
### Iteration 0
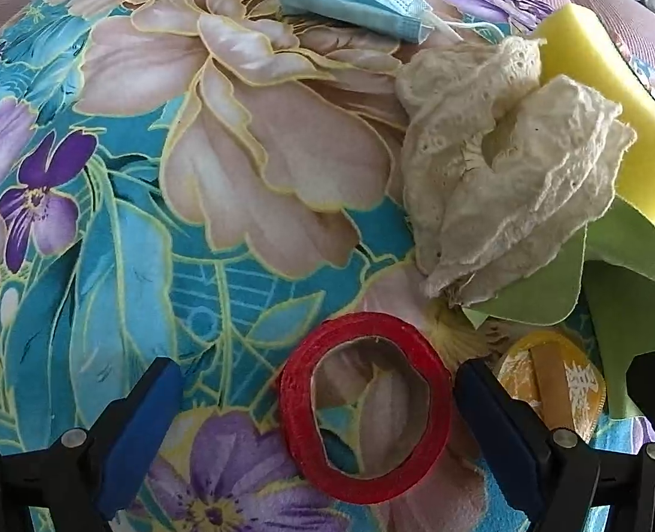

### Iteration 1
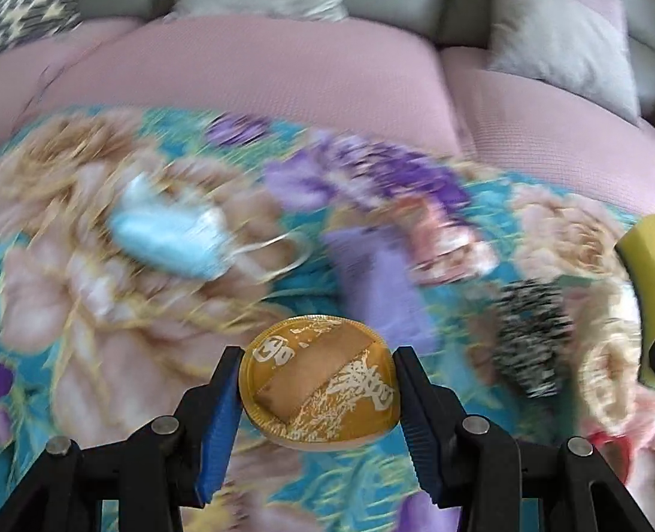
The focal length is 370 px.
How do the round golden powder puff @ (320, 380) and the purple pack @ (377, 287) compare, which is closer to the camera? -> the round golden powder puff
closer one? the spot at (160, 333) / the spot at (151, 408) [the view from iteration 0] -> the spot at (151, 408)
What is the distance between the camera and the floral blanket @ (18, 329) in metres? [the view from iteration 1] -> 0.21 m
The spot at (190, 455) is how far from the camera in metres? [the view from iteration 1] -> 0.07 m
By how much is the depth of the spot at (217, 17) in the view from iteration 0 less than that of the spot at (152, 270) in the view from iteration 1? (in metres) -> 0.08 m
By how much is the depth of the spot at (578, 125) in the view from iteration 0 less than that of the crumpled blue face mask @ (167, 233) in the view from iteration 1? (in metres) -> 0.16 m
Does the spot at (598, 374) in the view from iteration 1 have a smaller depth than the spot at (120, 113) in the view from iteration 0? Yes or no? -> no
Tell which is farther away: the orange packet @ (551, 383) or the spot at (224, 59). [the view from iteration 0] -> the spot at (224, 59)
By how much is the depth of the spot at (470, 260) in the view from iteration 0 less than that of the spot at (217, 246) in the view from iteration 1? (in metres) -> 0.16 m
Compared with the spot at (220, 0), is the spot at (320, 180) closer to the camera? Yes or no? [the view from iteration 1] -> yes
